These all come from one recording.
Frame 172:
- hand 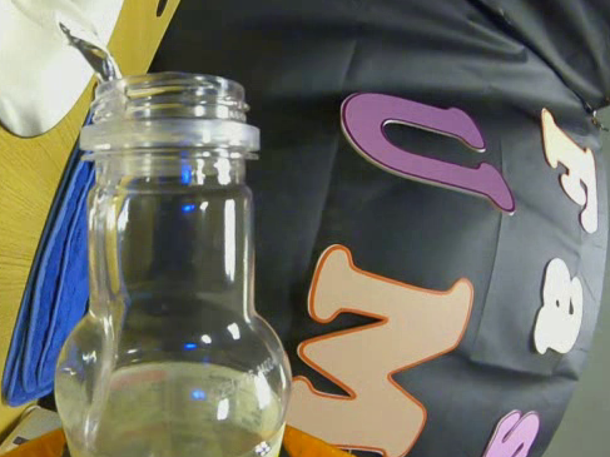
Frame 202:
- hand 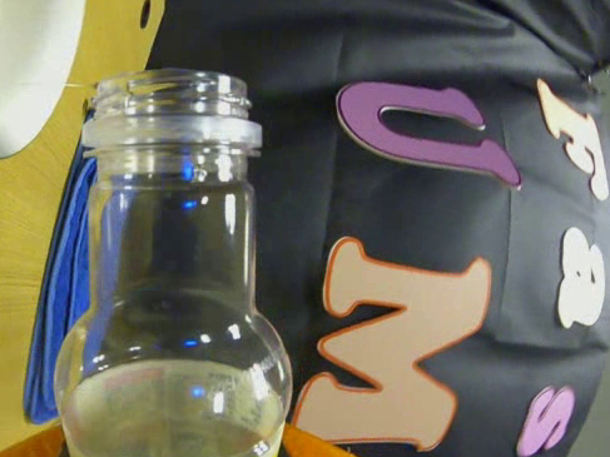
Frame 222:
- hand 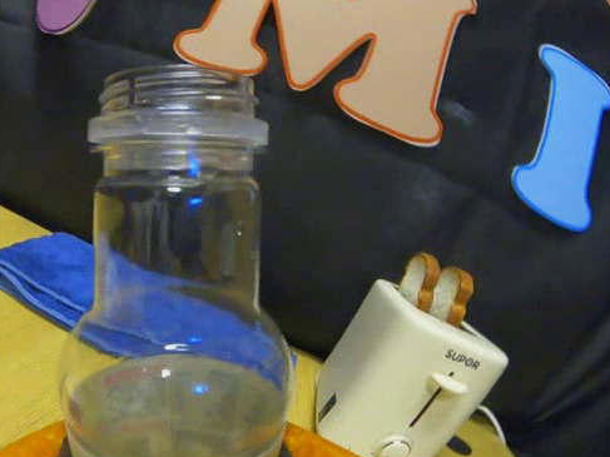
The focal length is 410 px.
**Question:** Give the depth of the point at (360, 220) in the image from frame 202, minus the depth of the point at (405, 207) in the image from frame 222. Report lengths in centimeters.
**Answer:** 10.5

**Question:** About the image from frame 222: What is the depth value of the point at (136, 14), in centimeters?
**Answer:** 46.5

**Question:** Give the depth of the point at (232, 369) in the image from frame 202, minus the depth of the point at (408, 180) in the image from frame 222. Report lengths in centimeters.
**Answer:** -42.3

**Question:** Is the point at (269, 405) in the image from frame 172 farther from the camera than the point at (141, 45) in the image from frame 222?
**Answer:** No.

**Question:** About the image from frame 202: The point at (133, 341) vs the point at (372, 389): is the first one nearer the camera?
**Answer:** Yes.

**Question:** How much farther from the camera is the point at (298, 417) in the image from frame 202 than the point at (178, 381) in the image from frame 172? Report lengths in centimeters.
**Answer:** 44.9

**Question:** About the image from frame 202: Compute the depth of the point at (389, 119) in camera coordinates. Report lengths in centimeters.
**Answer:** 65.6

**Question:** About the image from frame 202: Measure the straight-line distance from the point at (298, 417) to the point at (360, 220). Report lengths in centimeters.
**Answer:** 34.2

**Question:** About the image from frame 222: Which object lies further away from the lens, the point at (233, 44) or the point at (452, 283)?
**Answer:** point at (233, 44)

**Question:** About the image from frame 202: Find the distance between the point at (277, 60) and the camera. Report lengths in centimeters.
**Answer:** 64.0

